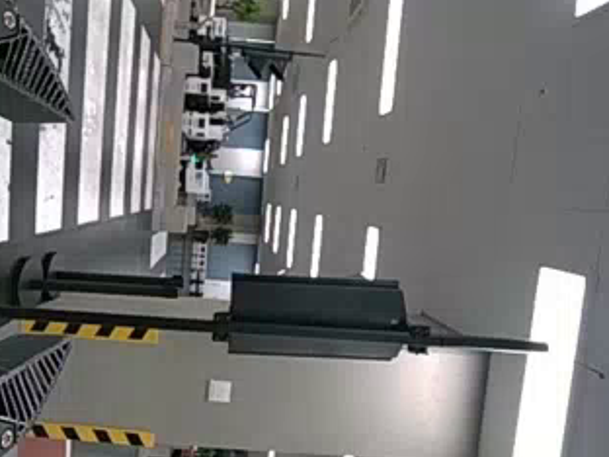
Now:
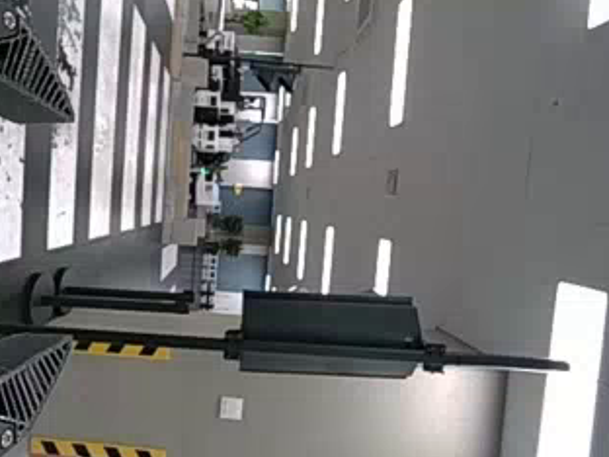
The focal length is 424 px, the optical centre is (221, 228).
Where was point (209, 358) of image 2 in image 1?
[198, 340]
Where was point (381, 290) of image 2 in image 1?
[369, 275]
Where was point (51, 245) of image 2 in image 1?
[39, 229]
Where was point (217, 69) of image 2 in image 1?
[208, 55]
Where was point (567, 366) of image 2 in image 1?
[546, 347]
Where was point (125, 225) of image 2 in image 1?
[115, 211]
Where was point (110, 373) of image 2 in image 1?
[100, 358]
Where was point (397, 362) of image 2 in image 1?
[382, 343]
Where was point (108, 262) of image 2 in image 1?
[97, 247]
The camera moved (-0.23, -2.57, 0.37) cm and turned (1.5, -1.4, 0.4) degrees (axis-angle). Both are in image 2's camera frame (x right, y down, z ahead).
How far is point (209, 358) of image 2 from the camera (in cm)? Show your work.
Same point in image 1: (198, 340)
Lens distortion: small
Without the rotation = (198, 340) rotated by (-1.5, 1.4, -0.4) degrees = (209, 352)
Parallax in y = 352 - 358 = -6 px, too small to triangulate
Depth ≈ 236.0 cm
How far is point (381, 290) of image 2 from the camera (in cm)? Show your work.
Same point in image 1: (369, 275)
Lens distortion: small
Without the rotation = (369, 275) rotated by (-1.5, 1.4, -0.4) degrees = (382, 286)
Parallax in y = 286 - 290 = -4 px, too small to triangulate
Depth ≈ 426.9 cm
